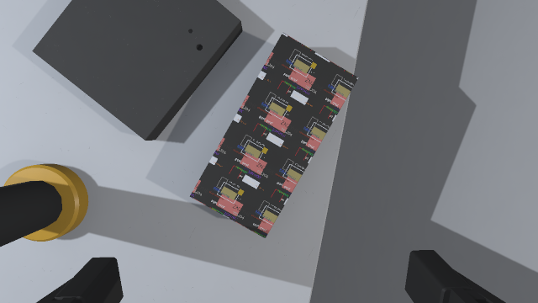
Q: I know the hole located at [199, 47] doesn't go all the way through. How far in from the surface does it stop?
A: 1 centimetre
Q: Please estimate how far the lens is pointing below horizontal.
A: 87°
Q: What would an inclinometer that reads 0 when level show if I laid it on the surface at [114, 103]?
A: 0°
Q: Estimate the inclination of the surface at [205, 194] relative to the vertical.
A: 90°
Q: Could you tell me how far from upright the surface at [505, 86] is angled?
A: 0°
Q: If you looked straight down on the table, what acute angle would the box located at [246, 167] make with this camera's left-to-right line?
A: 60°
